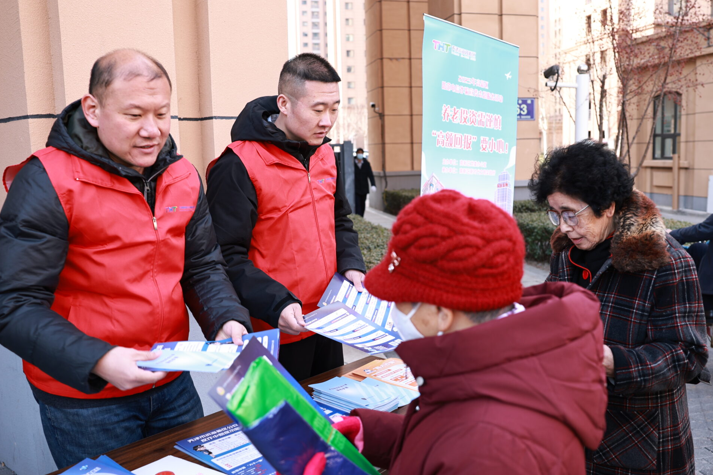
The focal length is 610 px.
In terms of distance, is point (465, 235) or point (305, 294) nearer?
point (465, 235)

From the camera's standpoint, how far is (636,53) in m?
11.3

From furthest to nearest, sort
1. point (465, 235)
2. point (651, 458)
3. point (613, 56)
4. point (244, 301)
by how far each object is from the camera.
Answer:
point (613, 56)
point (244, 301)
point (651, 458)
point (465, 235)

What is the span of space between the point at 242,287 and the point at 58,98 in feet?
4.80

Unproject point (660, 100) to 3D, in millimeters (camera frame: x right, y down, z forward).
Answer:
(7018, -3167, 13833)

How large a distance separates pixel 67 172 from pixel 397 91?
15656 millimetres

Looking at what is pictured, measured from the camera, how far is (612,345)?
1.98 m

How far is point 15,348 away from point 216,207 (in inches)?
39.5

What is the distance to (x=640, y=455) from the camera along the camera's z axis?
2.01 metres

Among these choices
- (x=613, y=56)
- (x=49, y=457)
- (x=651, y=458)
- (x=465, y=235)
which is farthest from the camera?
(x=613, y=56)

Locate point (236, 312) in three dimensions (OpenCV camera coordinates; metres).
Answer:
(-0.42, 0.27, 2.21)

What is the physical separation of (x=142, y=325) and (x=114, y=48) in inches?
71.9

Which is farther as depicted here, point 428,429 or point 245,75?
point 245,75

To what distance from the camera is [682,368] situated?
1.94 meters

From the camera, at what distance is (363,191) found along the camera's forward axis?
1477cm

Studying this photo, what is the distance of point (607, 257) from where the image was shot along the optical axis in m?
2.14

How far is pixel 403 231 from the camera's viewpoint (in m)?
1.19

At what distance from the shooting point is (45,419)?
2106 mm

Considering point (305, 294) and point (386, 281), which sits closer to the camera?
point (386, 281)

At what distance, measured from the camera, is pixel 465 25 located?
38.7 ft

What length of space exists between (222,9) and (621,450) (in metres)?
3.22

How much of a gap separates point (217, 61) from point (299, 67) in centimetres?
137

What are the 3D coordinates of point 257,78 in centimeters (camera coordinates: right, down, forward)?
(-64, -102, 399)
